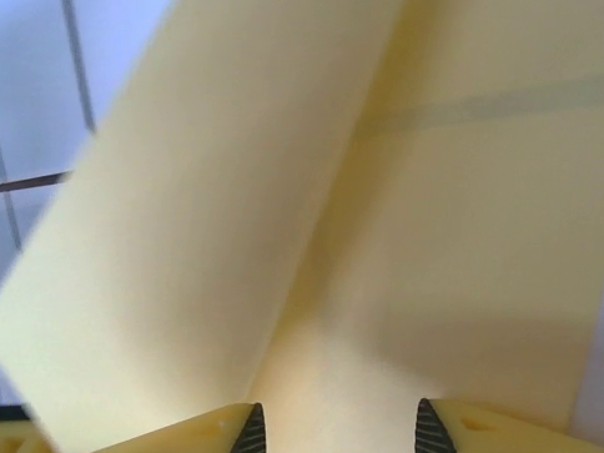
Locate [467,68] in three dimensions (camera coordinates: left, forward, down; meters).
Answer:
(-0.027, 0.081, -0.026)

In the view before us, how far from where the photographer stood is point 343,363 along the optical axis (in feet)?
0.366

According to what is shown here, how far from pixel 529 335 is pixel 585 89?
0.040 metres

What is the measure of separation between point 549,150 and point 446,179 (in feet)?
0.060

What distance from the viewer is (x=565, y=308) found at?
0.076m

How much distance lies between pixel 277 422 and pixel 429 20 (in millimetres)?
105

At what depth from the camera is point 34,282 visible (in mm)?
85

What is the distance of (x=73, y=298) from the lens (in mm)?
85

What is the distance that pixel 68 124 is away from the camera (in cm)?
18.6

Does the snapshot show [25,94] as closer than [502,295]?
No

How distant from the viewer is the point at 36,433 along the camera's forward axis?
130mm

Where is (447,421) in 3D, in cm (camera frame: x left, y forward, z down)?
(-2.3, 7.6, 3.1)

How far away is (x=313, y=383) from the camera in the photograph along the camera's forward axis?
0.120 meters

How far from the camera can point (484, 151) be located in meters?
0.081

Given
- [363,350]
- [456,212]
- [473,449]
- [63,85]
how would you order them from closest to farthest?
1. [473,449]
2. [456,212]
3. [363,350]
4. [63,85]

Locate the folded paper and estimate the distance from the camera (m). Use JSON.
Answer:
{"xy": [454, 215], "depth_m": 0.087}

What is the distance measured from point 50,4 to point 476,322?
0.177 meters

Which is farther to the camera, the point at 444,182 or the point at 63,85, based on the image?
the point at 63,85
